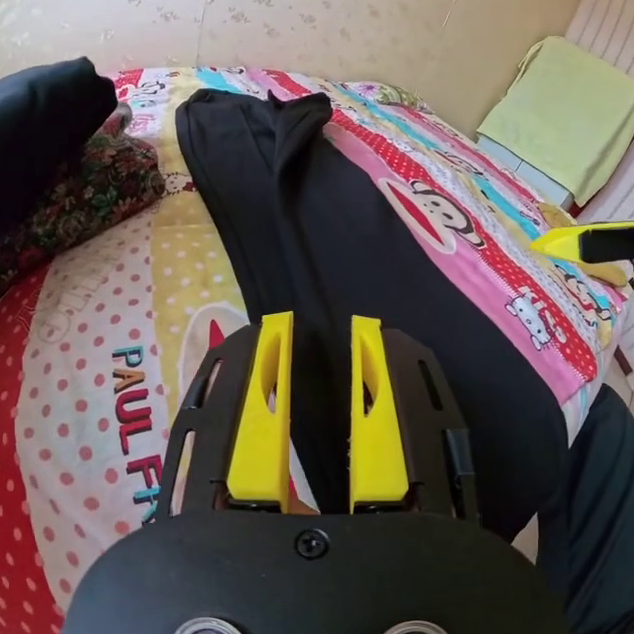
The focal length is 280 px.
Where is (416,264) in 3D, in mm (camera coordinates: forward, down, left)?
(314, -62, -116)

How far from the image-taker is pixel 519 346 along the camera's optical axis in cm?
30.9

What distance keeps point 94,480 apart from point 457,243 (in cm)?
53.9

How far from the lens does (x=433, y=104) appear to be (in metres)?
1.60

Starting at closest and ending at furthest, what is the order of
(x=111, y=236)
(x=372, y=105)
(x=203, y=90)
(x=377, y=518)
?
1. (x=377, y=518)
2. (x=111, y=236)
3. (x=203, y=90)
4. (x=372, y=105)

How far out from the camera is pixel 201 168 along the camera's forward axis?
35.0 centimetres

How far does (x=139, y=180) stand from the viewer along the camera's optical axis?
0.851 ft

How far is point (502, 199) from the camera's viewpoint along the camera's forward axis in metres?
0.73

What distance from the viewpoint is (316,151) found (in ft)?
1.37

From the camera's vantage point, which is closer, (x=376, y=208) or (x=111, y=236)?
(x=111, y=236)

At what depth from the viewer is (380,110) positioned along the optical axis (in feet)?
3.52

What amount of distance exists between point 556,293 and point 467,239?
212mm

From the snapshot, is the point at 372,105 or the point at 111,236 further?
the point at 372,105

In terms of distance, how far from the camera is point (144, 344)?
186mm

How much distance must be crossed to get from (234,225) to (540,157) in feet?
8.06

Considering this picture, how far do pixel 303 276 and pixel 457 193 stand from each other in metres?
0.54

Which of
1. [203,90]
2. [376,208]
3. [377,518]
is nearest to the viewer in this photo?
[377,518]

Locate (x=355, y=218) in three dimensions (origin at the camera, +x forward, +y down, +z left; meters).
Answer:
(0.333, -0.121, -0.047)

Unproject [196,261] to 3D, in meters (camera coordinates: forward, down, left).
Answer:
(0.253, -0.053, 0.115)

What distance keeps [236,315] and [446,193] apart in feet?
1.86

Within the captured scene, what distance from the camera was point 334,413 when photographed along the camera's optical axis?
7.53 inches

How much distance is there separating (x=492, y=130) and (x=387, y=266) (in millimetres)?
2541

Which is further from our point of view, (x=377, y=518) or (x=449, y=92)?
(x=449, y=92)
